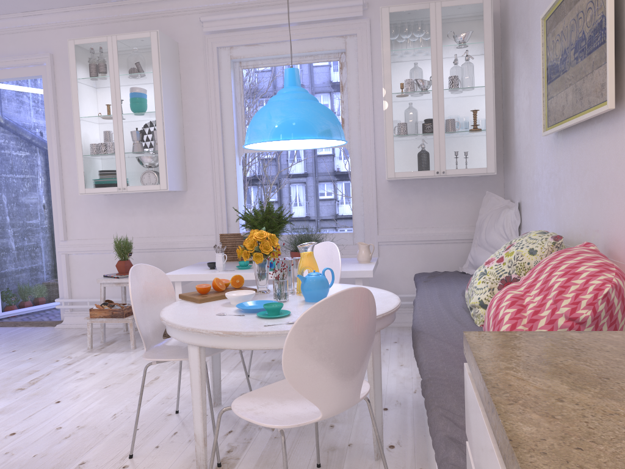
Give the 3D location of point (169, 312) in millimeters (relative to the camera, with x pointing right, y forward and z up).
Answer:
(-655, 2478, -359)

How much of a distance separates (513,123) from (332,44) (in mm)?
1651

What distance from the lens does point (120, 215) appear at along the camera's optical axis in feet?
16.5

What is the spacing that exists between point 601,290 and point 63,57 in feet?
16.1

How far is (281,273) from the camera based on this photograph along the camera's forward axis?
2.64 meters

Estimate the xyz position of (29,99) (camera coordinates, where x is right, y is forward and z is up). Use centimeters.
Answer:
(-306, 585, 146)

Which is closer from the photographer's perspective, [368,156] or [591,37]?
[591,37]

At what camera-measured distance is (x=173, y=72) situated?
467 centimetres

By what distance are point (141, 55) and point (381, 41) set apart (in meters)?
1.96

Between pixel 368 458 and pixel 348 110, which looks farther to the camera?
pixel 348 110

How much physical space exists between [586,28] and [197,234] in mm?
3573

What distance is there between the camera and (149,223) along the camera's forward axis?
16.3 ft

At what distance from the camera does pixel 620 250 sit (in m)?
2.07

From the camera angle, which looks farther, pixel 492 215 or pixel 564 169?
pixel 492 215

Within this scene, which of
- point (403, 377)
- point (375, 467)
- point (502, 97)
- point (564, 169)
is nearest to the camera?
point (375, 467)

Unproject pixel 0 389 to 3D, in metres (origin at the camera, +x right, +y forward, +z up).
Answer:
(-1.98, 3.44, -0.98)

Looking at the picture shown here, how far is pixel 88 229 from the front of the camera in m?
5.08

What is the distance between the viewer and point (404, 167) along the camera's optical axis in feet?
13.7

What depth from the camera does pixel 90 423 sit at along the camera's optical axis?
112 inches

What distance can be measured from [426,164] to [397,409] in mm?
1996

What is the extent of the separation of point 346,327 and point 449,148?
2.76m

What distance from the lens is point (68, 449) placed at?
8.35ft

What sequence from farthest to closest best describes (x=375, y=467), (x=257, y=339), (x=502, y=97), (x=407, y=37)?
(x=502, y=97), (x=407, y=37), (x=375, y=467), (x=257, y=339)
